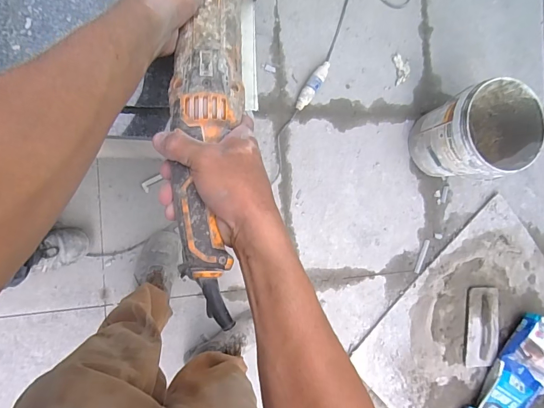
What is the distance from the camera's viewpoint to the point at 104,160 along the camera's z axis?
1072 mm

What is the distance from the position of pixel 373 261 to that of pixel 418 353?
1.255 ft

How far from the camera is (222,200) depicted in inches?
10.87

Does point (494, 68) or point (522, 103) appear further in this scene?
point (494, 68)

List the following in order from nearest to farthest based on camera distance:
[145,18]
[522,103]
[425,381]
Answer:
[145,18] → [522,103] → [425,381]

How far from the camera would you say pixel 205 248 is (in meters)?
0.292

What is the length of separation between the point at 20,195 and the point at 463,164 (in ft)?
3.936

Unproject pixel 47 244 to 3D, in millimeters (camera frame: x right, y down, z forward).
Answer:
(-609, 109, 982)

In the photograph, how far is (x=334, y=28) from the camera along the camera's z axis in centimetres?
123.5

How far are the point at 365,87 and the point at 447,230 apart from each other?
2.055ft

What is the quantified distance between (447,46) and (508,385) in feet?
4.312

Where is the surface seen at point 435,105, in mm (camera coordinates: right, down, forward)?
(603, -362, 1327)

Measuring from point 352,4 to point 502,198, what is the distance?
94.5cm

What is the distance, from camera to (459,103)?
106.0 cm

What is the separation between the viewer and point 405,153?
1.337m

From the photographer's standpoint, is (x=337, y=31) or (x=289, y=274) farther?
(x=337, y=31)

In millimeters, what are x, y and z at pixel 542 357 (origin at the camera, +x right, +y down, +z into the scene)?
(1029, 585, 1371)

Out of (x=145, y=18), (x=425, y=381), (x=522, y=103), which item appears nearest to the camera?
(x=145, y=18)

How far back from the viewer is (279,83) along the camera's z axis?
1209mm

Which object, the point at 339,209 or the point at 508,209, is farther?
the point at 508,209

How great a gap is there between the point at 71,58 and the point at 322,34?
3.798 ft

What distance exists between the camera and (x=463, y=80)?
1356 mm

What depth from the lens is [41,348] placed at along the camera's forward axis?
105.1cm
